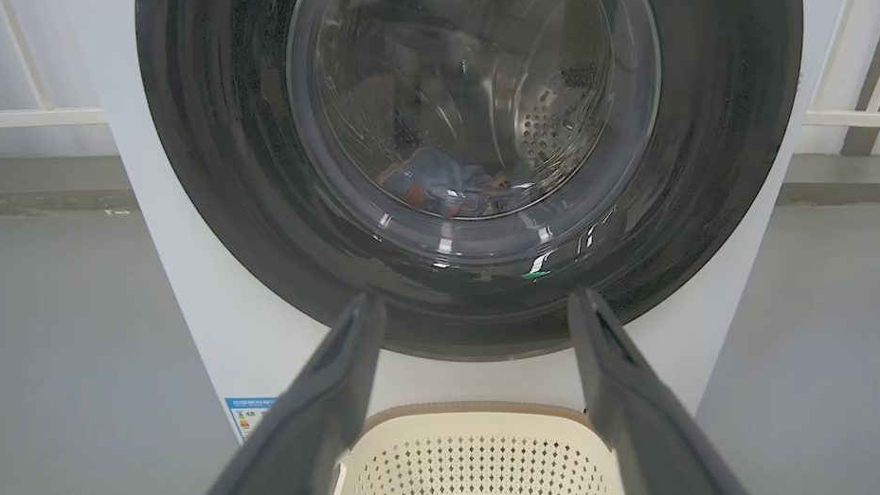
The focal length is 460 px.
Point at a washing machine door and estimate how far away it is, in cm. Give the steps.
Location: (717, 82)
Endpoints: (156, 127), (785, 127)
Size in pixels = 785 - 156 = 629 px
Physical size ~ 45.1 cm
Depth = focal length * physical size / size in pixels = 460 * 45.1 / 629 = 33.0 cm
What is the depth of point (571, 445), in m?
0.495
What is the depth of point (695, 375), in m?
0.536
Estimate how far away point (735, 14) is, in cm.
30.5
